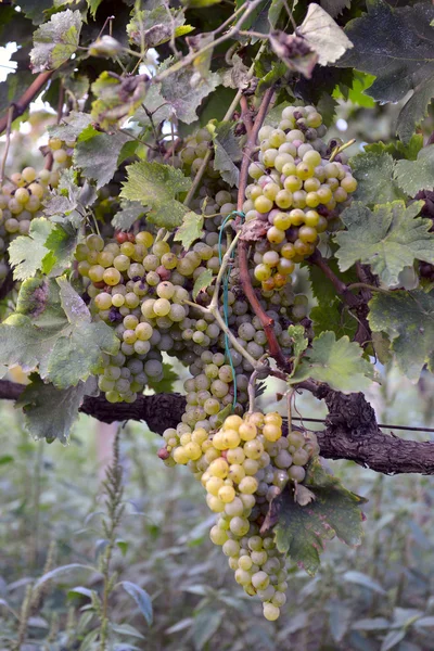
Tell me the distance from the viewpoint to the grape stem at (243, 245).
A) 224.0 centimeters B) 131.3 centimeters C) 76.9 centimeters D) 45.1 centimeters
C

Tell me the distance from the viewpoint to point (230, 167).
A) 80.8 centimeters B) 143.7 centimeters C) 45.4 centimeters
A

Tell me the distance from the viewpoint to the green grape leaf at (318, 519).
A) 72.9 centimeters B) 48.1 centimeters
A

Tell me the distance from the viewpoint to the blue plastic tie.
A) 47.7 centimeters B) 79.2 centimeters
B

Tell me the distance from the viewpoint to point (230, 200).
A) 84.0 centimeters B) 182.6 centimeters C) 17.8 centimeters D) 38.6 centimeters
A

